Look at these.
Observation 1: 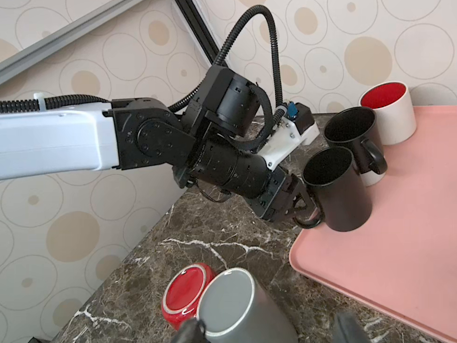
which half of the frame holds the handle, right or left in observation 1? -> right
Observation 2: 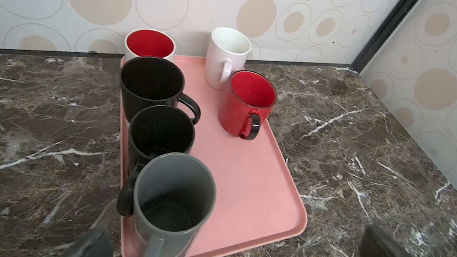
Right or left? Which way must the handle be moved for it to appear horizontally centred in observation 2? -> right
